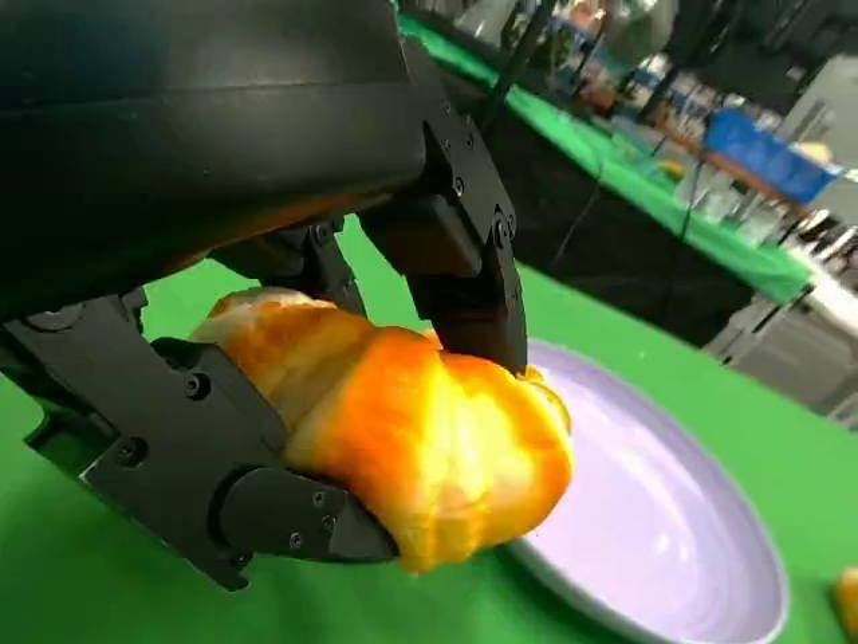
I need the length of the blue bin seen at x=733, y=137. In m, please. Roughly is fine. 0.23m
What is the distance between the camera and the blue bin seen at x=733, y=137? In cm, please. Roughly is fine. 98cm
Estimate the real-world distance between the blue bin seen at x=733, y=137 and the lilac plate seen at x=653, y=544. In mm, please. 955mm
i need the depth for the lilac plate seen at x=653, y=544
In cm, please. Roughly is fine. 27cm
